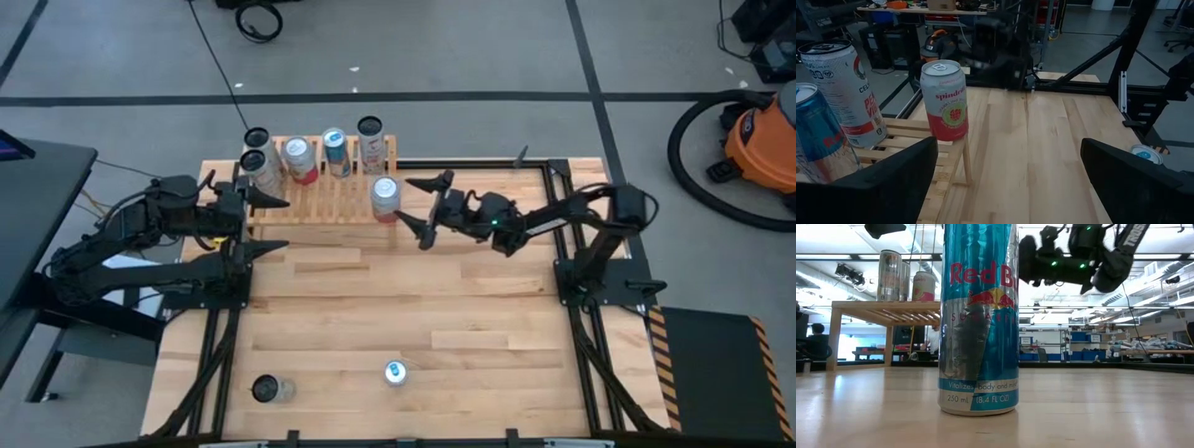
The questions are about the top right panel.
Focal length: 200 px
**What advance is still needed to bring the fingertips level with the blue can located at x=814, y=136?
(a) 0.090 m
(b) 0.041 m**
(a)

**how much do we shift the wrist sideways to center the fingers on the blue can located at x=814, y=136
(a) 0.200 m to the left
(b) 0.200 m to the right**
(a)

